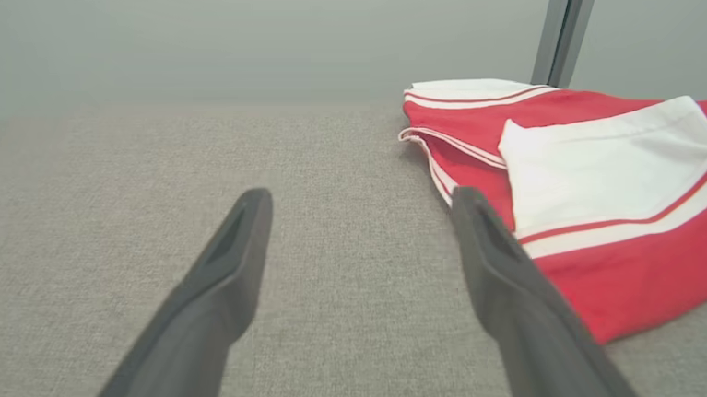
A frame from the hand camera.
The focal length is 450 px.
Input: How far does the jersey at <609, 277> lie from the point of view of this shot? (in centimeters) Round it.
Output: About 20 centimeters from the camera.
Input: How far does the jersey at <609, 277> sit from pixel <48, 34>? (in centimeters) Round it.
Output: It comes to 73 centimeters.
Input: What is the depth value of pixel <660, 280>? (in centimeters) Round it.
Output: Estimated at 21 centimeters.
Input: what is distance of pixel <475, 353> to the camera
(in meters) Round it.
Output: The depth is 0.20 meters.
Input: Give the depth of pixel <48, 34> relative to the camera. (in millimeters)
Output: Approximately 614 millimeters.
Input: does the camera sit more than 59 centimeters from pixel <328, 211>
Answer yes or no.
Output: No.
